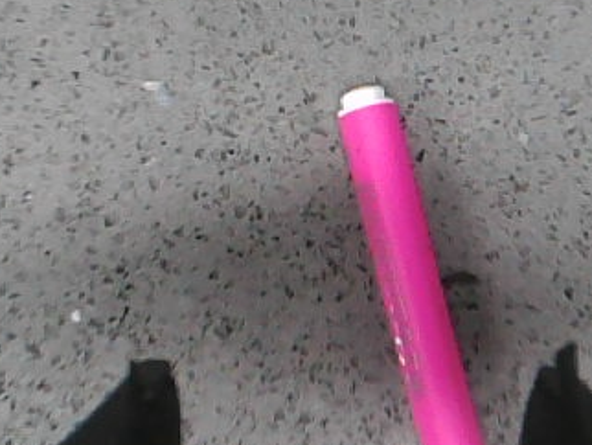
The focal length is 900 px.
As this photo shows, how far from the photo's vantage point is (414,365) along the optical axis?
0.23m

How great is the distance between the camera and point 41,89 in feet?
0.80

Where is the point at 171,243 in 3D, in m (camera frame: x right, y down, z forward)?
(-0.032, 0.005, 0.240)

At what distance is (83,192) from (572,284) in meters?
0.13

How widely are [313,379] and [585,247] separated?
81 millimetres

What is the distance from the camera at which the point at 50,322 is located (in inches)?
9.35

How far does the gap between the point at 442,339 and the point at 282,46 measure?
0.09 meters

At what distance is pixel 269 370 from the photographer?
0.24 m

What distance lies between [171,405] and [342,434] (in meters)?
0.14

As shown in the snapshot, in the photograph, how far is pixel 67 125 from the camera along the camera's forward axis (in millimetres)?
242

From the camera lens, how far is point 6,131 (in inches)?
9.51

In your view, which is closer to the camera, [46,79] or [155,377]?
[155,377]

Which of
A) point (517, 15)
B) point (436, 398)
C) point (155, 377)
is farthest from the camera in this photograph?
point (517, 15)

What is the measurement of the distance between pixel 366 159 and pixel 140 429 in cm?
14.4

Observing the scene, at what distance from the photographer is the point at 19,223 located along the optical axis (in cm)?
24.0

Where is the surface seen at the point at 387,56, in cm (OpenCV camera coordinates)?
(2.5, -4.6, 24.5)

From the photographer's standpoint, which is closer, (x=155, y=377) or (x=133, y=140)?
(x=155, y=377)

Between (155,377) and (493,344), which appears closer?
(155,377)

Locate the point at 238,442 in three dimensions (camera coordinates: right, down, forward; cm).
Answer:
(-1.4, 5.6, 23.6)

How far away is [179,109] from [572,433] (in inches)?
6.64

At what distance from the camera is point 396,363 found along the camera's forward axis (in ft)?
0.78

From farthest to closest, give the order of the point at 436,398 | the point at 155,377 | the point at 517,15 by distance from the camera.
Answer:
the point at 517,15
the point at 436,398
the point at 155,377

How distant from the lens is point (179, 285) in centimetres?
23.9
